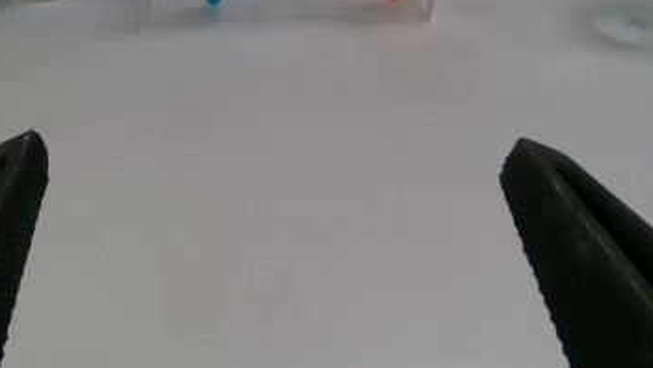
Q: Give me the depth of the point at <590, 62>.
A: 18.4 in
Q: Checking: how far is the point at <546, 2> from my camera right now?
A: 21.3 in
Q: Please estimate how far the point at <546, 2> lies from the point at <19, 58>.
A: 17.0 in
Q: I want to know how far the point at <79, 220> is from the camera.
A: 11.9 in
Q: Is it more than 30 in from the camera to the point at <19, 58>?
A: No
